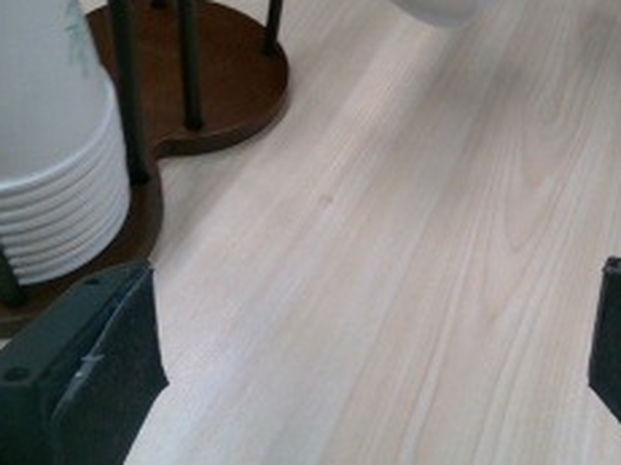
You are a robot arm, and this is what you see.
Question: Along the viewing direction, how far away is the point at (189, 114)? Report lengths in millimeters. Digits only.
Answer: 241

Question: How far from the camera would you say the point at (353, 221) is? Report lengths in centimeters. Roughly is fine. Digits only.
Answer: 24

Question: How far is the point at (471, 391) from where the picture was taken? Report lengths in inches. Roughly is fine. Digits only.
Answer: 8

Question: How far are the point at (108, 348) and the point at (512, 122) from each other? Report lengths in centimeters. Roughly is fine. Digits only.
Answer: 26

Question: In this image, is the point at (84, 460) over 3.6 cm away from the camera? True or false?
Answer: True

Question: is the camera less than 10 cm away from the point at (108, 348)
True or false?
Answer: True

